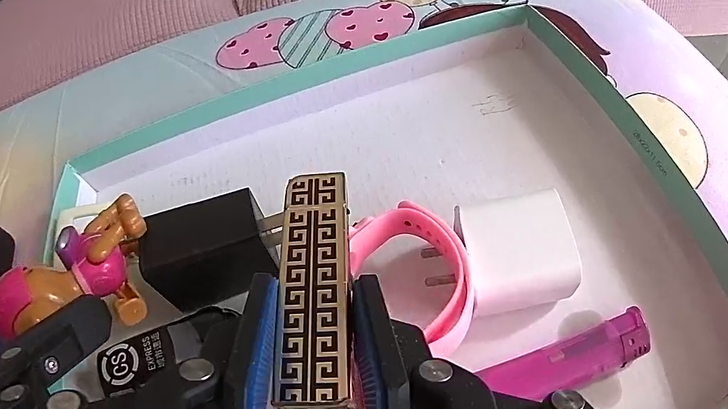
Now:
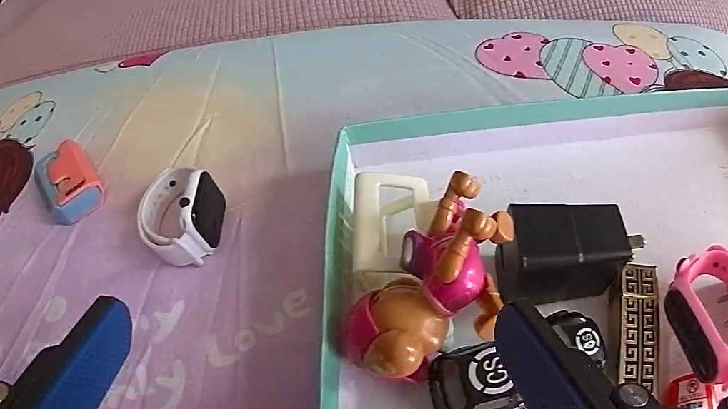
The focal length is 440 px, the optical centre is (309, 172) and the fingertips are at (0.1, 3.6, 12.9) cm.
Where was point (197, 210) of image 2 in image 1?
out of view
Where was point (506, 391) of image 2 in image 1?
[129, 382]
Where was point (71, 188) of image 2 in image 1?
out of view
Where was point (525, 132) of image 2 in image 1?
[239, 121]
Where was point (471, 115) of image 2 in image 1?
[176, 120]
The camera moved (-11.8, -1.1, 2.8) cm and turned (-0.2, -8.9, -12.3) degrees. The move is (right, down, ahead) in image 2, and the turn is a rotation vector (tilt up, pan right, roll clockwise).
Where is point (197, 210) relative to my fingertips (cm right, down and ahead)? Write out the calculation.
Same point in image 1: out of view, so can't triangulate
Depth by eye ~ 21.9 cm
Right of the camera = (x - centre x) * depth / focal length = (197 - 309) * 21.9 / 440 = -5.6 cm
Down from the camera = (y - centre y) * depth / focal length = (210 - 172) * 21.9 / 440 = 1.9 cm
Offset = (right, down, depth) - fingertips = (-5.6, 1.9, 21.9) - (0.1, 3.6, 12.9) = (-5.7, -1.7, 9.0) cm
Between the fingers? no
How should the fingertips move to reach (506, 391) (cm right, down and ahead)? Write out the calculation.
Same point in image 1: (129, 382)
Lens distortion: too large to triangulate
Depth by eye ~ 12.7 cm
Right of the camera ~ 6.8 cm
Down from the camera ~ 7.6 cm
Offset = (right, down, depth) - fingertips = (6.8, 7.6, 12.7) - (0.1, 3.6, 12.9) = (6.7, 4.0, -0.2) cm
Between the fingers? no
